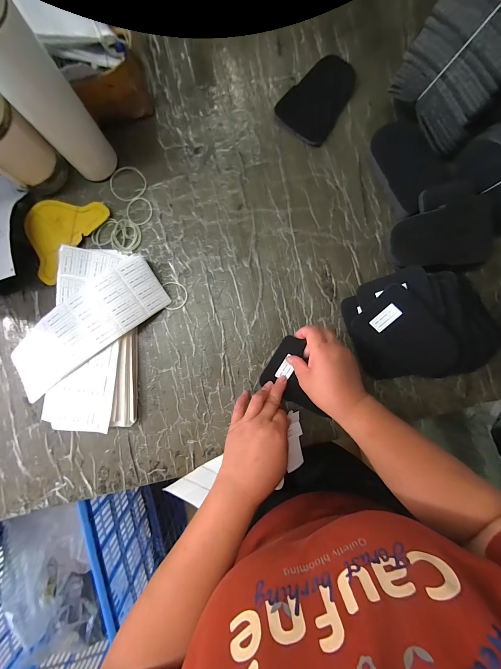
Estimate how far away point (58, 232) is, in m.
0.398
